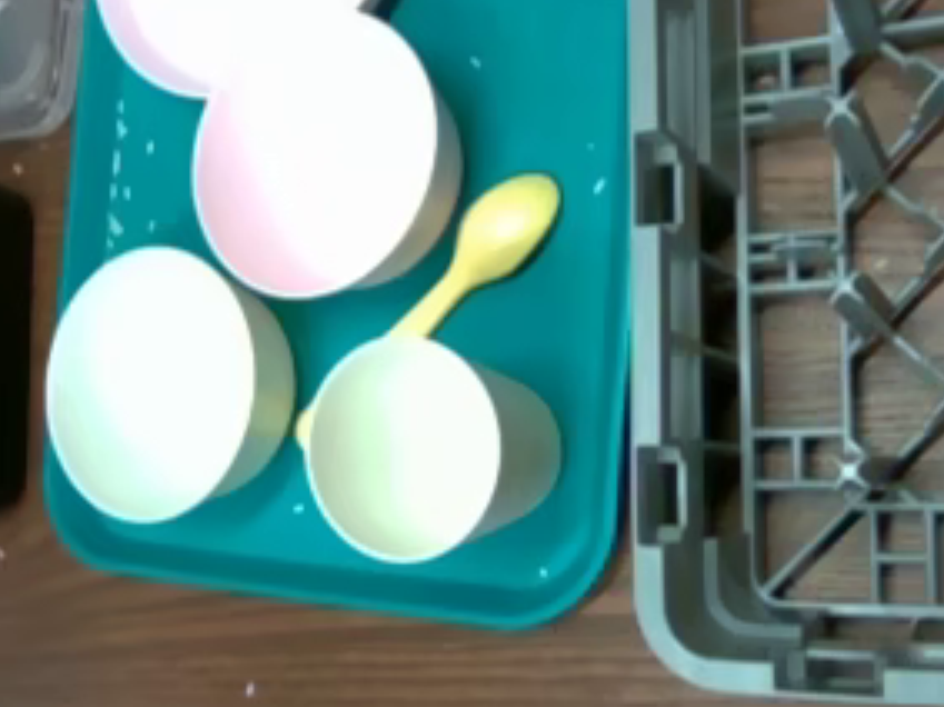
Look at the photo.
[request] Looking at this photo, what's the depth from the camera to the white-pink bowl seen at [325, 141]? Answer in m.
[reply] 0.481 m, roughly.
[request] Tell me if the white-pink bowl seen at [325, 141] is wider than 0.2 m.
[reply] no
